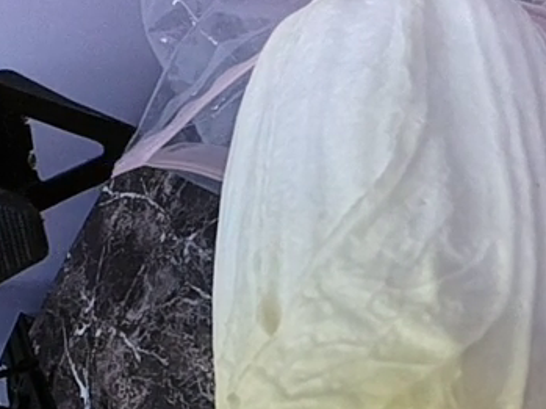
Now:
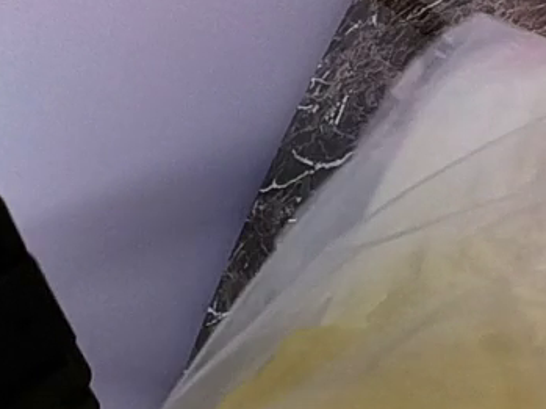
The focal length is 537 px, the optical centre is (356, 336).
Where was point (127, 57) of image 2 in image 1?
out of view
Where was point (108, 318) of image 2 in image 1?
out of view
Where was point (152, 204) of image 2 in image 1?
[63, 63]
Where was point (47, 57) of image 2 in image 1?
out of view
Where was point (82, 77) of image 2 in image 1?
out of view
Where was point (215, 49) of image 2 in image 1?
out of view
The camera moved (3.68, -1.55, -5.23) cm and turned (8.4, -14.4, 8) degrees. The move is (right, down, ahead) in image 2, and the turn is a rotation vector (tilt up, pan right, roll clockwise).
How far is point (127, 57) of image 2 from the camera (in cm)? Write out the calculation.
In image 1: out of view, so can't triangulate
Depth by eye ≈ 56.7 cm
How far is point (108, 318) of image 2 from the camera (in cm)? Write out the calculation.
In image 1: out of view, so can't triangulate
Depth by eye ≈ 64.6 cm
